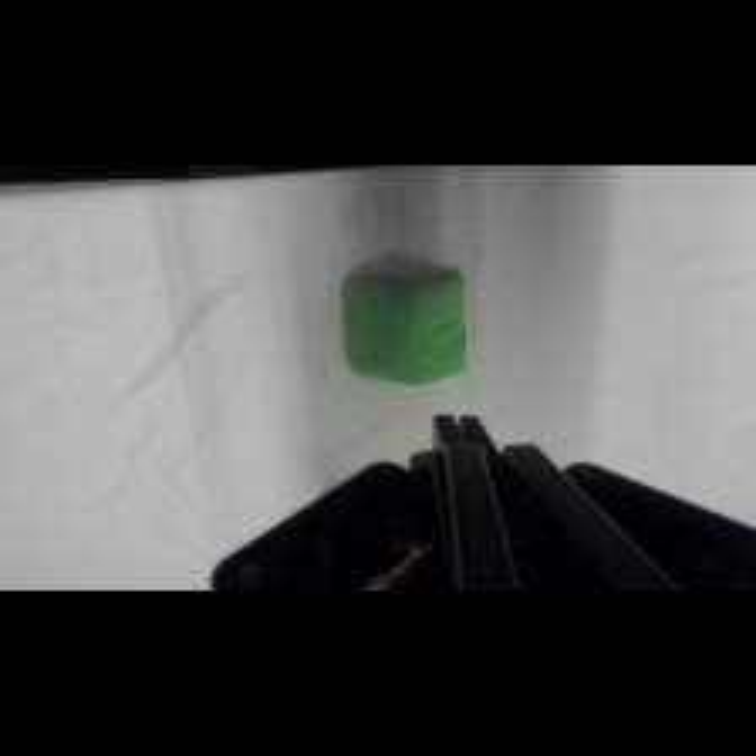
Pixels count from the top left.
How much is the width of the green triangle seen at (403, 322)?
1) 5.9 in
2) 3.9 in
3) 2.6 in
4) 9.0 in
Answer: 2)
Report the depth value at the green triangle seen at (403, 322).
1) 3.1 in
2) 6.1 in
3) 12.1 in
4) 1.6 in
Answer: 3)
